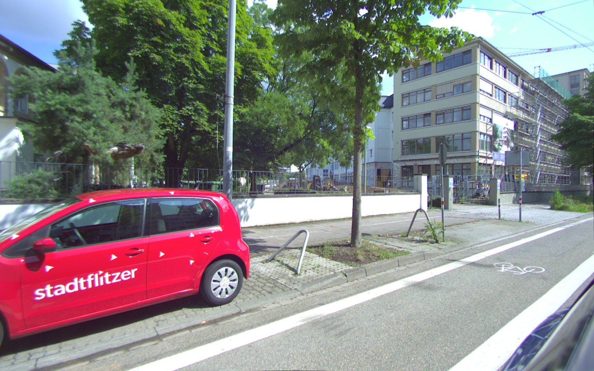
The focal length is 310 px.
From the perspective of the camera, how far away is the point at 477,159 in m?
42.1

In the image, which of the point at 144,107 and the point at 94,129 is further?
the point at 144,107

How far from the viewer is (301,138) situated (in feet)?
64.5

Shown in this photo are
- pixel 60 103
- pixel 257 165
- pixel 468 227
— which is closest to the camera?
pixel 60 103

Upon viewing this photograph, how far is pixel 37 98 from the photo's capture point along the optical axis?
10158 millimetres

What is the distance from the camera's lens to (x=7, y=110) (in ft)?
50.2

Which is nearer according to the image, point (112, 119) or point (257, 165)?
point (112, 119)

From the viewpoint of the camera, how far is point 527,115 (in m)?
49.9

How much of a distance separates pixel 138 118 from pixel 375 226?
1034 centimetres

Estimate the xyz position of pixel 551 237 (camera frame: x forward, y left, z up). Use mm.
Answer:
(9087, -7637, -1583)

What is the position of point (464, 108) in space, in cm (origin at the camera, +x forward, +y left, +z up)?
(4379, -2450, 1016)

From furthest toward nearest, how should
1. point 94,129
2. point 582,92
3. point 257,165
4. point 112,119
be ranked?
point 582,92 → point 257,165 → point 112,119 → point 94,129

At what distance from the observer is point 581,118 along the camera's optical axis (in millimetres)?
24675

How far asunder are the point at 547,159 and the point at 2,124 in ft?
244

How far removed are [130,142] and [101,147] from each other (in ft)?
7.38

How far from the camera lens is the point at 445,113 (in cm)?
4591

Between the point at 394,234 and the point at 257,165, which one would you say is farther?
the point at 257,165

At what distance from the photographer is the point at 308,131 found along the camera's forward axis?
20148mm

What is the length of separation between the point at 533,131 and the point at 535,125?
5.64 metres

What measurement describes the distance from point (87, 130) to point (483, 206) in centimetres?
2207

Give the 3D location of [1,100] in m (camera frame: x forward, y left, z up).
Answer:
(15.06, 14.32, 3.85)

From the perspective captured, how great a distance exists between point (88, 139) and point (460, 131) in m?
46.6

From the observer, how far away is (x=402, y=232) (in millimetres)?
9555
